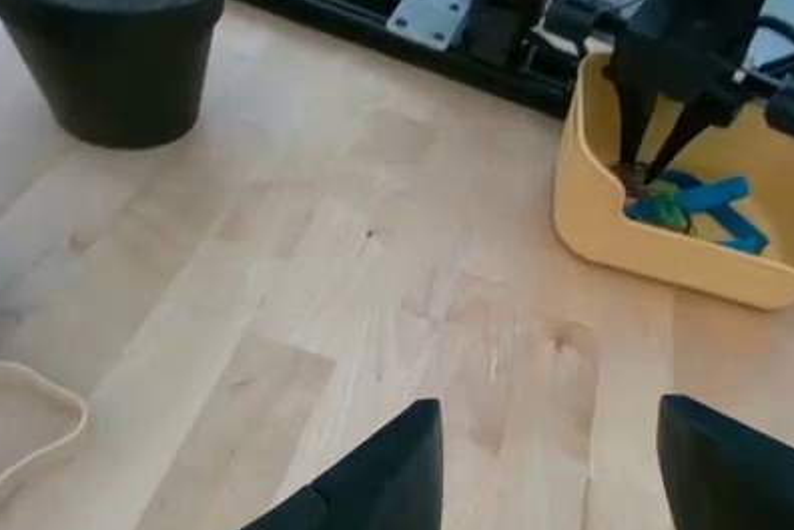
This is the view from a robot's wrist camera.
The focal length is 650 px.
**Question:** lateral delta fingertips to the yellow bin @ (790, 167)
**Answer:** Right 216 millimetres.

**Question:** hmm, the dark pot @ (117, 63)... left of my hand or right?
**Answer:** Left.

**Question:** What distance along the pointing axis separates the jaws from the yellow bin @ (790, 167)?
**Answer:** ~394 millimetres.

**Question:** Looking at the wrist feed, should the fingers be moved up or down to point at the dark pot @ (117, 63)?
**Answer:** Up.

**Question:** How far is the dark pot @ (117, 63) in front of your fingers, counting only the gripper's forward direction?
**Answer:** ~252 millimetres.

